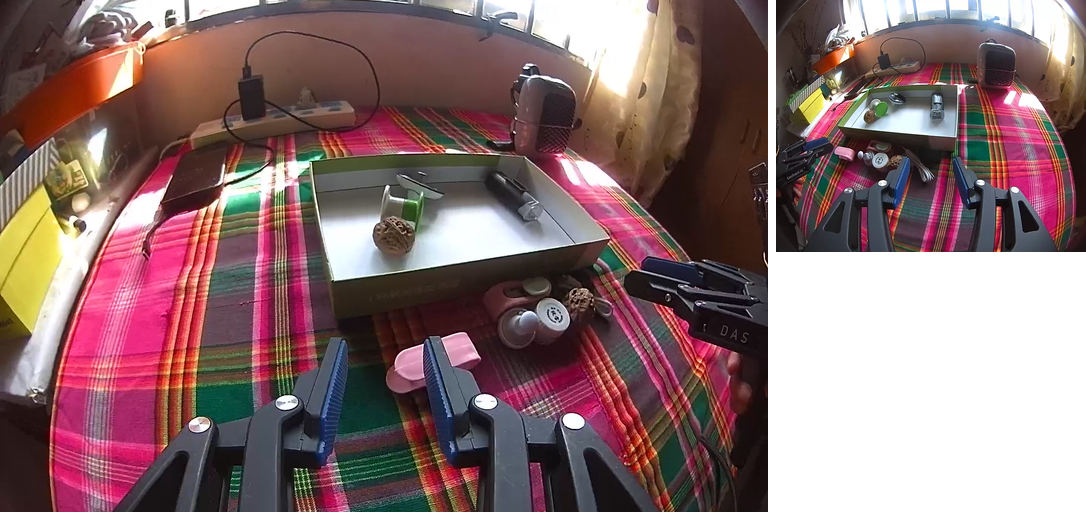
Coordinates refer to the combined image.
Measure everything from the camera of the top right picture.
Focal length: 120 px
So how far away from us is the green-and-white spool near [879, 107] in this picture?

~24.1 centimeters

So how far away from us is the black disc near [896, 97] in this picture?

~26.9 centimeters

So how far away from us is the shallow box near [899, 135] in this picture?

~17.3 centimeters

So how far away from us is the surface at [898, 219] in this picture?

~11.8 centimeters

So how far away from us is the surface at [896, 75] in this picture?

~43.3 centimeters

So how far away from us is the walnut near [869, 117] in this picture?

~23.0 centimeters

